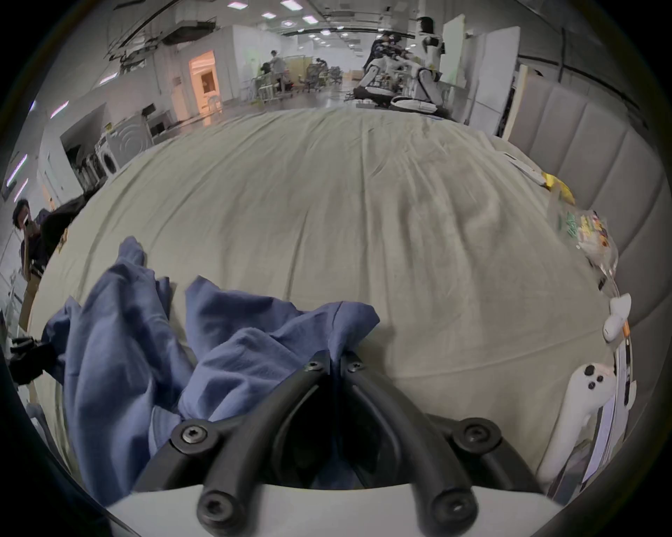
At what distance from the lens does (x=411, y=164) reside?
0.24m

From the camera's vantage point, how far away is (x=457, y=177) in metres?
0.23

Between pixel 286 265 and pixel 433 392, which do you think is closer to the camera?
pixel 433 392

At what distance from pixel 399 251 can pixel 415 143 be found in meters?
0.27

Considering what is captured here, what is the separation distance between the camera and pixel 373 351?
11.5 cm

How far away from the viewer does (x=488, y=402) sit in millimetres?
89

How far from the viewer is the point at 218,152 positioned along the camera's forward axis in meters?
0.29

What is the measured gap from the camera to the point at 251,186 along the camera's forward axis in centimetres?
21.0

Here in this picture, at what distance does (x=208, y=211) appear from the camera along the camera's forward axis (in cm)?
18.7

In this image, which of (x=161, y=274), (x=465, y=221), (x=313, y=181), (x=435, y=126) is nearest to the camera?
(x=161, y=274)

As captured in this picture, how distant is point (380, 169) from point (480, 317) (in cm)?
20.1

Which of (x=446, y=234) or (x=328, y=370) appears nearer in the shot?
(x=328, y=370)

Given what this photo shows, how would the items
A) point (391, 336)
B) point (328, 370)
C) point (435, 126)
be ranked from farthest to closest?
point (435, 126) > point (391, 336) > point (328, 370)

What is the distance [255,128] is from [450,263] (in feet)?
1.55

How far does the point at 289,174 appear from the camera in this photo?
221 millimetres

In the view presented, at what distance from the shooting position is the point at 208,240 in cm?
16.3

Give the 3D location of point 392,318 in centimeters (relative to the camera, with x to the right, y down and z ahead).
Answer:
(3.7, 3.3, 12.6)

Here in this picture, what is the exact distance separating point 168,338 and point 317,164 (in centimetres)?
24.7

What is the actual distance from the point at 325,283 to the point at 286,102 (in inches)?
175.56

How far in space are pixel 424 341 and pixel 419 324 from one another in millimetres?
12

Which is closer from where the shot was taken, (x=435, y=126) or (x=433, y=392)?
(x=433, y=392)

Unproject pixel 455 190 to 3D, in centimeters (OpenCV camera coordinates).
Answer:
(15.1, -10.0, 21.1)

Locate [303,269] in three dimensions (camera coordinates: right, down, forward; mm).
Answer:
(-24, 1, 147)
